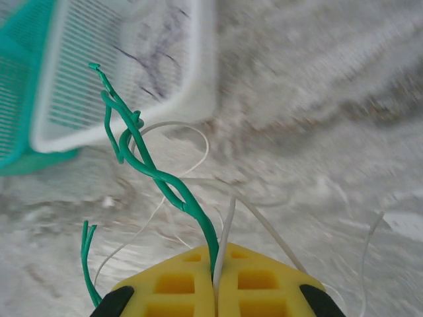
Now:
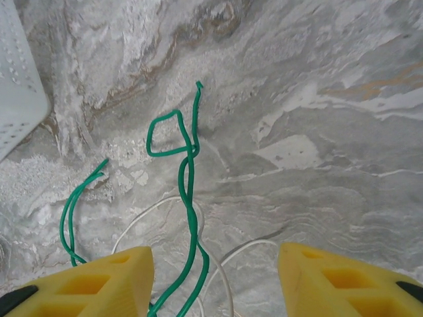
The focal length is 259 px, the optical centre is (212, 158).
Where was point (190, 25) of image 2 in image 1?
[357, 104]
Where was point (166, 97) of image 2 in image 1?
[318, 145]
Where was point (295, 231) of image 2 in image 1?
[390, 278]
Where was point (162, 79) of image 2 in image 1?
[319, 131]
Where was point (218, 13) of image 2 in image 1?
[384, 105]
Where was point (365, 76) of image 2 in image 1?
out of view
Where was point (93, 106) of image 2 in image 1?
[252, 126]
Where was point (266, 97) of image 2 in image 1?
[401, 178]
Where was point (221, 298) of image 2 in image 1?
hidden
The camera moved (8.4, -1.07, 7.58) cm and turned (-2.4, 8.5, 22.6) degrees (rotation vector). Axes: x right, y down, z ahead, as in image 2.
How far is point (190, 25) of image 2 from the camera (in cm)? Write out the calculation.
Match in image 1: (357, 104)
Lens distortion: small
Corrected for the turn = (357, 104) rotated by (2.4, -8.5, -22.6) degrees = (281, 54)
Disparity in x = 281 - 190 = 91 px
Pixels from centre = 281 - 212 = 69 px
Depth = (focal length * move right - pixels from centre * move ahead) / disparity = (259 * 8.4 - 69 * 7.58) / 91 = (2175.6 - 523.02) / 91 = 1652.58 / 91 = 18.2 cm
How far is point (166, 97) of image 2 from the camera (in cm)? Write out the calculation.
Match in image 1: (318, 145)
Lens distortion: small
Corrected for the turn = (318, 145) rotated by (2.4, -8.5, -22.6) degrees = (262, 104)
Disparity in x = 262 - 166 = 96 px
Pixels from centre = 262 - 212 = 50 px
Depth = (focal length * move right - pixels from centre * move ahead) / disparity = (259 * 8.4 - 50 * 7.58) / 96 = (2175.6 - 379) / 96 = 1796.6 / 96 = 18.7 cm
